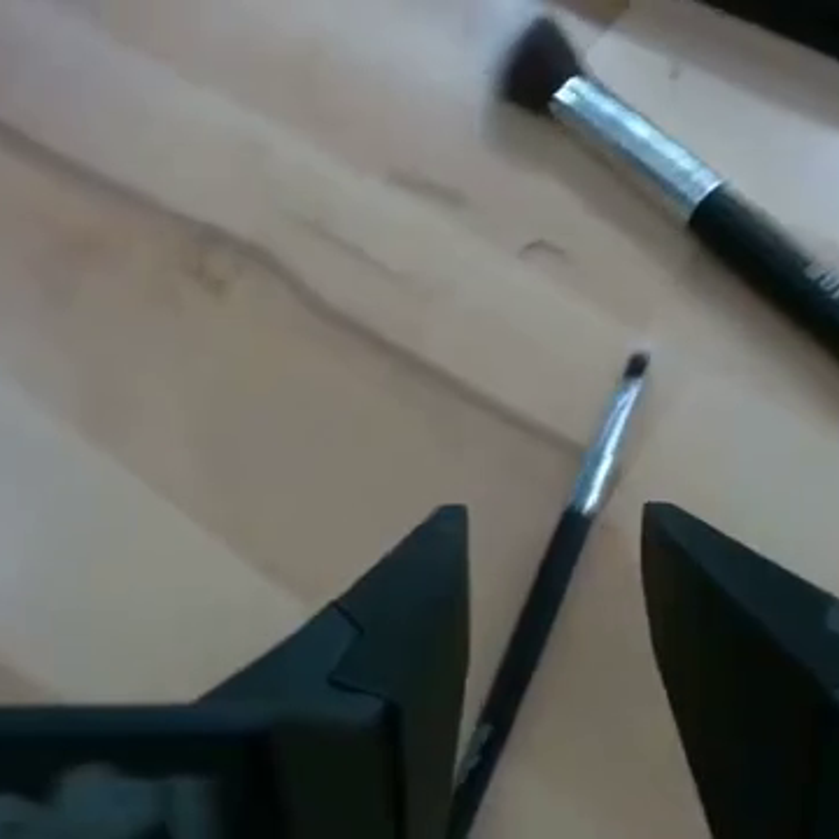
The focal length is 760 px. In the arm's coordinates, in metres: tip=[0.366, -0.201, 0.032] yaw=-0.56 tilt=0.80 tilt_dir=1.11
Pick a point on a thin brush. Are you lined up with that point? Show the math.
Thin brush: pixel (569, 537)
Spot straight below the gripper: (572, 595)
Error right in the image ≈ 0.000 m
Error up in the image ≈ 0.012 m
Image right, in the arm's axes = (cos(yaw), sin(yaw)) = (cos(-0.56), sin(-0.56)) = (0.847, -0.531)
Image up, in the arm's axes = (-sin(yaw), cos(yaw)) = (0.531, 0.847)
Move = error right × image right + error up × image up = 0.000 × (0.847, -0.531) + 0.012 × (0.531, 0.847) = (0.006, 0.010) m
Target = tip + move = (0.366, -0.201) + (0.006, 0.010) = (0.372, -0.191) m
Distance to move = √(0.006² + 0.010²) = 0.012 m
Lined up (within 0.02 m)? 0.012 < 0.02, so yes
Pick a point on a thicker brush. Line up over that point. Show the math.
Thicker brush: pixel (758, 234)
Spot straight below the gripper: (572, 595)
Error right in the image ≈ 0.043 m
Error up in the image ≈ 0.076 m
Image right, in the arm's axes = (cos(yaw), sin(yaw)) = (cos(-0.56), sin(-0.56)) = (0.847, -0.531)
Image up, in the arm's axes = (-sin(yaw), cos(yaw)) = (0.531, 0.847)
Move = error right × image right + error up × image up = 0.043 × (0.847, -0.531) + 0.076 × (0.531, 0.847) = (0.077, 0.042) m
Target = tip + move = (0.366, -0.201) + (0.077, 0.042) = (0.443, -0.159) m
Distance to move = √(0.077² + 0.042²) = 0.088 m
Already lined up (within 0.02 m)? 0.088 ≥ 0.02, so no
